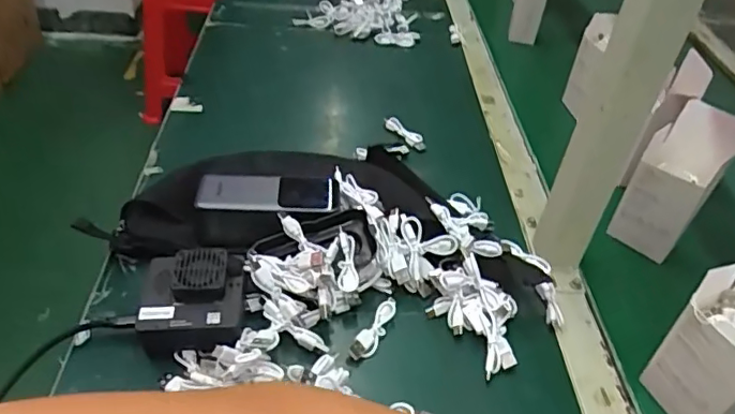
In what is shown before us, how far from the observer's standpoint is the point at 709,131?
546 mm

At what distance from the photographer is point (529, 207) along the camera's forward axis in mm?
673

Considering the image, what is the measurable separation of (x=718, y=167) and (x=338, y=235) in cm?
35.2

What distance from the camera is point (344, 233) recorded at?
527mm

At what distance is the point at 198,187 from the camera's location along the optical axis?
21.08 inches

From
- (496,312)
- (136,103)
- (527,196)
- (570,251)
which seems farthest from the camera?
(136,103)

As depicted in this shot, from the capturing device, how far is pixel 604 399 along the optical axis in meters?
0.48

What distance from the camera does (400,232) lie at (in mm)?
544

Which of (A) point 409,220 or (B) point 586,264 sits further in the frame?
(B) point 586,264

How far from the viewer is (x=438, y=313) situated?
1.702 feet

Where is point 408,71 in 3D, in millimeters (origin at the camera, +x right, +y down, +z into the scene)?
(66, -217, 959)

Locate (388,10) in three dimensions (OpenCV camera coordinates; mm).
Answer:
(33, -314, 957)

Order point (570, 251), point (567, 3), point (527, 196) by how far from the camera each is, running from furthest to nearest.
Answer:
point (567, 3)
point (527, 196)
point (570, 251)

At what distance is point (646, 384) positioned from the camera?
490mm

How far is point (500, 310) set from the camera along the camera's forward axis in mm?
507

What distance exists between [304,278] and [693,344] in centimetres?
30.0

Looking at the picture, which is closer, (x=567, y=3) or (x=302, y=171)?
(x=302, y=171)

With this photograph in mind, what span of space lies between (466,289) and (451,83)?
0.48m

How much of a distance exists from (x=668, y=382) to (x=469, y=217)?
223mm

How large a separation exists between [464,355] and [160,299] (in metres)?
0.25

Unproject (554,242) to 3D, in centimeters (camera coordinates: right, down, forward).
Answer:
(17.4, 3.3, 55.8)

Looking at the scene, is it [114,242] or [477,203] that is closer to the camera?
[114,242]

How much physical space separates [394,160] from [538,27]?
45.5cm
